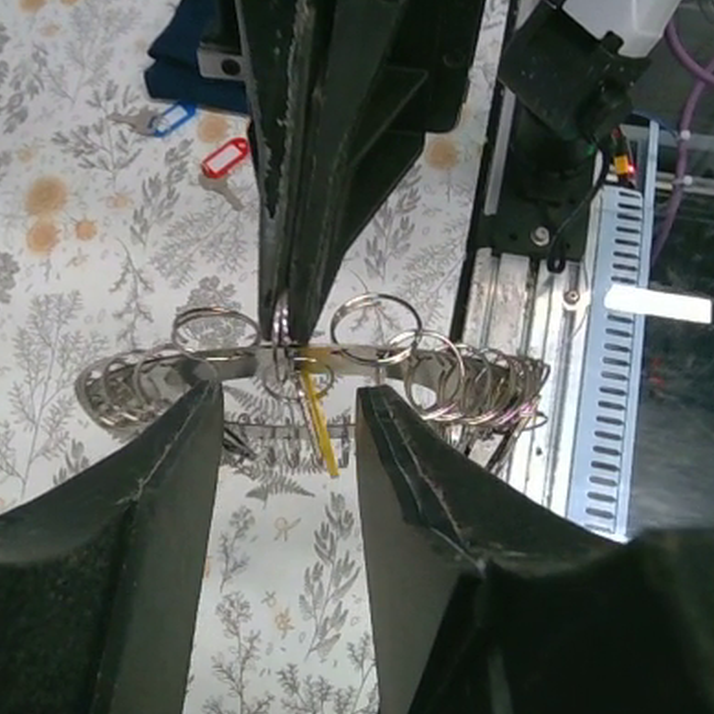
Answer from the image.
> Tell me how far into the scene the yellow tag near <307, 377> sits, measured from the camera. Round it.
roughly 17 centimetres
